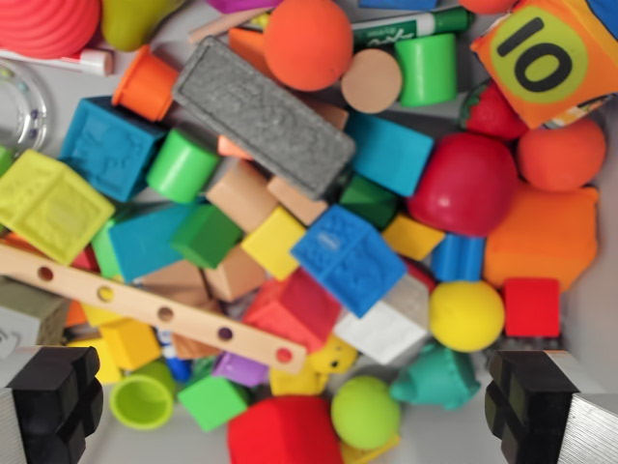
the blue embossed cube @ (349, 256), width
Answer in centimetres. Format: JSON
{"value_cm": 5.5}
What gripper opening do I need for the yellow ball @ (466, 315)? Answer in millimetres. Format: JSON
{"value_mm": 61}
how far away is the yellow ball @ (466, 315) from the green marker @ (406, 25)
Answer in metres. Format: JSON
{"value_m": 0.229}
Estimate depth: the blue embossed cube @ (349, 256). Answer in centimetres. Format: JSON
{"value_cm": 34.7}
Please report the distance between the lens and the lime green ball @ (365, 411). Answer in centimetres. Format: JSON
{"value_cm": 43.5}
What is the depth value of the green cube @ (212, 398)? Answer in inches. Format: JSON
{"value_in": 17.5}
